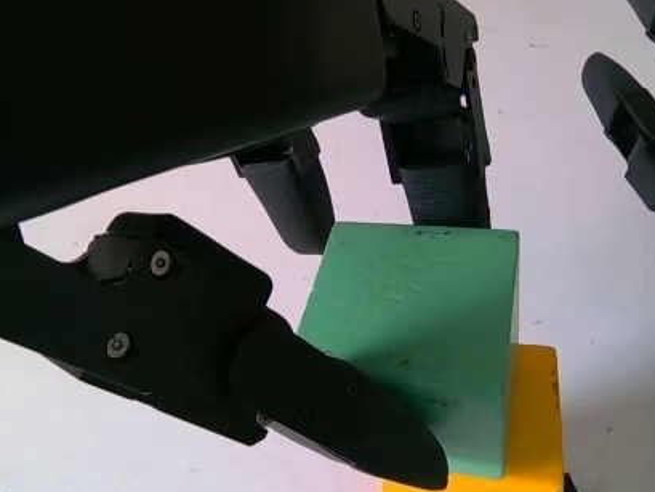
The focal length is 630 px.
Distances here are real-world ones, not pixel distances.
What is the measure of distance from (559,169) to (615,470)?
175 mm

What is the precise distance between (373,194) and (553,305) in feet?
0.39

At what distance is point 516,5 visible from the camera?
1.572ft

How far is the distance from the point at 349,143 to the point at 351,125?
17mm

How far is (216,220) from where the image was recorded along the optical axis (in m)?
0.36

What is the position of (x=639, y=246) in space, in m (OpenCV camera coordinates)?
(0.163, 0.000, 0.326)

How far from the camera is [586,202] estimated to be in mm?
347

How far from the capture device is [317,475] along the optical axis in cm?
26.7

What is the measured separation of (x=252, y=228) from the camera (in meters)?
0.36

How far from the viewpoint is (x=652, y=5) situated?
246mm

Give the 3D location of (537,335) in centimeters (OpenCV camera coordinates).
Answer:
(10.0, 4.2, 29.8)

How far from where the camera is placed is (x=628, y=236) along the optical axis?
0.33 m

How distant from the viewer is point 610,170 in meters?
0.36

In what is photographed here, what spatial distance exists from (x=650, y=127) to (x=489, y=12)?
9.09 inches

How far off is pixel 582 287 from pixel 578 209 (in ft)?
0.17

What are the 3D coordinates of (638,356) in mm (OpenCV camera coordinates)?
(143, 51, 288)

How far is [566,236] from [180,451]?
222 mm

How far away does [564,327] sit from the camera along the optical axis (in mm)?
300
